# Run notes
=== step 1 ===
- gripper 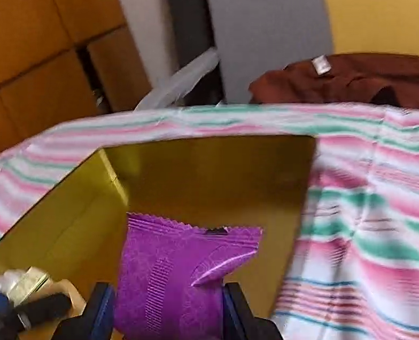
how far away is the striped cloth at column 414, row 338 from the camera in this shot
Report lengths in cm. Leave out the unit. 15.5
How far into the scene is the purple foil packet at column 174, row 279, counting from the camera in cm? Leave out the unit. 10.5
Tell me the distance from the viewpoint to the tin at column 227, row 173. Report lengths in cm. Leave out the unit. 35.4
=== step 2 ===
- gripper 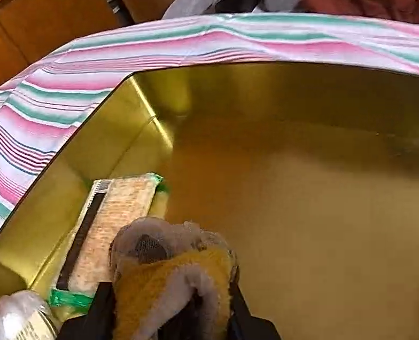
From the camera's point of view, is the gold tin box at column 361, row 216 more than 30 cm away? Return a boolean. False
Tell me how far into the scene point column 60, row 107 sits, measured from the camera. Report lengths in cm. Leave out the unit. 40.7
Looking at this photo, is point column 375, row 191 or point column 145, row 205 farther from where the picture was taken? point column 145, row 205
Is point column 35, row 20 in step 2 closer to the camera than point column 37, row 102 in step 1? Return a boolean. True
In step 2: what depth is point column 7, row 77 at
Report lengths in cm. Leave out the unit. 71.9
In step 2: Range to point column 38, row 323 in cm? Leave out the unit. 14.7
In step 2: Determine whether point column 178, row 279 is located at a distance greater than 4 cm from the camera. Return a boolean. True
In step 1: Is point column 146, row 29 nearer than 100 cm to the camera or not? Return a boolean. False
